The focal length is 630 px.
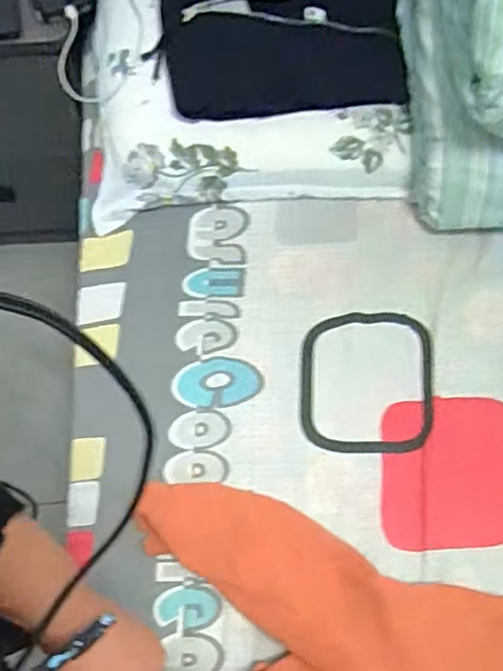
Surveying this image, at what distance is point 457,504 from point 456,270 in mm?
332

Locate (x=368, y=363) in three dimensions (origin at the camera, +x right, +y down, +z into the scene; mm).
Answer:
(157, 44, 839)

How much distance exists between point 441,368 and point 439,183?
24.5cm

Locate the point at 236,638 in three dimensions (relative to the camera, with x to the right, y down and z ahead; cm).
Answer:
(-1.7, 35.2, 67.3)

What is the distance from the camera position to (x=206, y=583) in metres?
0.708

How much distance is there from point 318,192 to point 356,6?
250 mm

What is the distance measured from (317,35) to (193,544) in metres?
0.706

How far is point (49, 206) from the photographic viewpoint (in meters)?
1.425

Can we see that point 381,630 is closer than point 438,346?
Yes

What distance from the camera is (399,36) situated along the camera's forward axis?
963 mm

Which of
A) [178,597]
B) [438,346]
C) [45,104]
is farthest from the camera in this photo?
[45,104]

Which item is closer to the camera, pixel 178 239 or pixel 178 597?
pixel 178 597

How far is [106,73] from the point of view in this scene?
999mm

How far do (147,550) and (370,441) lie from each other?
313 millimetres

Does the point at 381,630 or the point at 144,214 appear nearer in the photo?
the point at 381,630

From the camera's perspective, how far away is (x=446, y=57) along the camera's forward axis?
883 millimetres

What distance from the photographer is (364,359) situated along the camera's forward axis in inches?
33.14

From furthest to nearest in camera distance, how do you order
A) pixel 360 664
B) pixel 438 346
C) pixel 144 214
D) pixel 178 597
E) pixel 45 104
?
pixel 45 104 > pixel 144 214 > pixel 438 346 > pixel 178 597 > pixel 360 664

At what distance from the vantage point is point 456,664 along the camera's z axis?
0.593m

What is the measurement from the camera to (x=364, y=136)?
0.945 metres

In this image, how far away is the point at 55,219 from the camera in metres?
1.457

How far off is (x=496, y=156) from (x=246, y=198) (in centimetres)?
33.2

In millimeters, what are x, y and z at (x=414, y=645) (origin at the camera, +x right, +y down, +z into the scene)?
(175, 331, 618)
